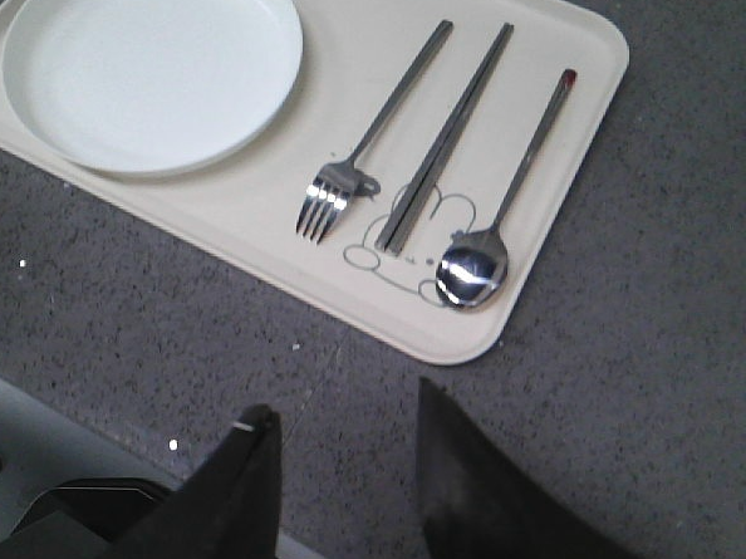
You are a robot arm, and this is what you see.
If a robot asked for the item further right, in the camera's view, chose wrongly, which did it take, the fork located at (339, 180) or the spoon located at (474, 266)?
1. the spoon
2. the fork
2.
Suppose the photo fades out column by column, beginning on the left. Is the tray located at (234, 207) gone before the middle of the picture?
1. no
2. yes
2.
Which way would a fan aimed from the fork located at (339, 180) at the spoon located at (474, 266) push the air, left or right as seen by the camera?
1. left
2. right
2.
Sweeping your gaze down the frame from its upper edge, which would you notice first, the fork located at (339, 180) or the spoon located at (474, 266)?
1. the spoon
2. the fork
2.
